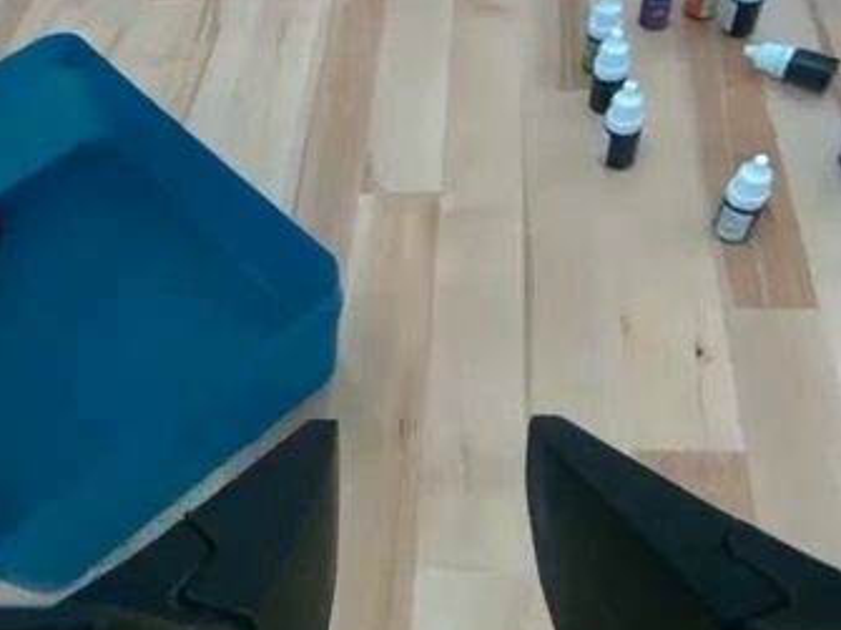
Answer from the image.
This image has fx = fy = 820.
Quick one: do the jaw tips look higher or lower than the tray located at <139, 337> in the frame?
Lower
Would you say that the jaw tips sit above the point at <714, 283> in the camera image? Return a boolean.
False
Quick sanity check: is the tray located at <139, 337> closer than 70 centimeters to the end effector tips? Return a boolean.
True
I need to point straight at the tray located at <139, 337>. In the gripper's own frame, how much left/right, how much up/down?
12.3 centimeters to the left and 9.2 centimeters down
